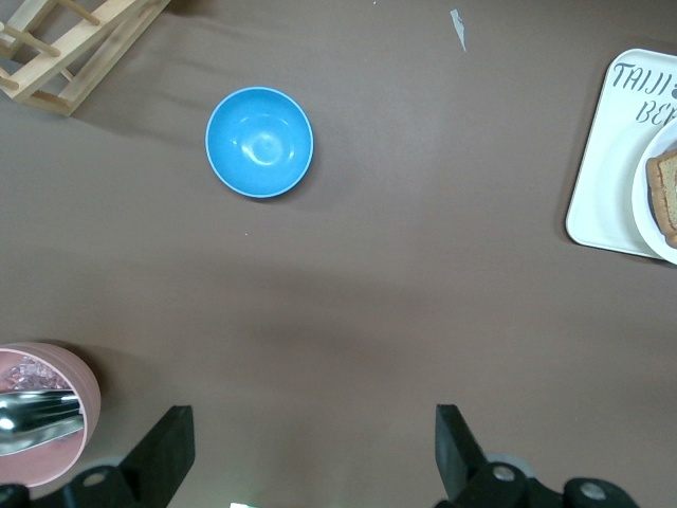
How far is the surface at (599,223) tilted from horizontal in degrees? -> 1
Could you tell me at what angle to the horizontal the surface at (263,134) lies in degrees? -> 11
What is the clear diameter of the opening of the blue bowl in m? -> 0.123
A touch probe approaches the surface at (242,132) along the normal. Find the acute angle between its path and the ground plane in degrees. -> 62
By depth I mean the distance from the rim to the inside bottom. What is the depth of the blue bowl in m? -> 0.034
